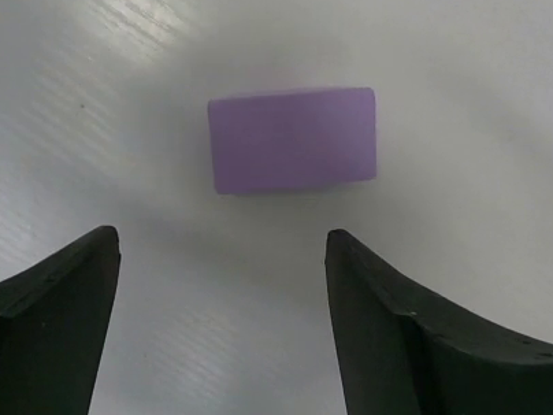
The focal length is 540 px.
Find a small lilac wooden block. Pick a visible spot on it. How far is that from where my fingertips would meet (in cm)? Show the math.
Where the fingertips would meet: pixel (219, 242), depth ≈ 14.9 cm
Small lilac wooden block: pixel (297, 139), depth ≈ 17.1 cm
Ahead = object depth - fingertip depth = 17.1 - 14.9 = 2.2 cm
Right of the fingertips ≈ 2.4 cm
Down from the fingertips ≈ -3.0 cm
Total distance = sqrt(ahead^2 + right^2 + down^2) = sqrt(2.2^2 + 2.4^2 + (-3.0)^2) = 4.4 cm
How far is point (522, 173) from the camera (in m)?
0.205
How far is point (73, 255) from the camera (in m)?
0.119
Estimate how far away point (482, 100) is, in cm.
19.8
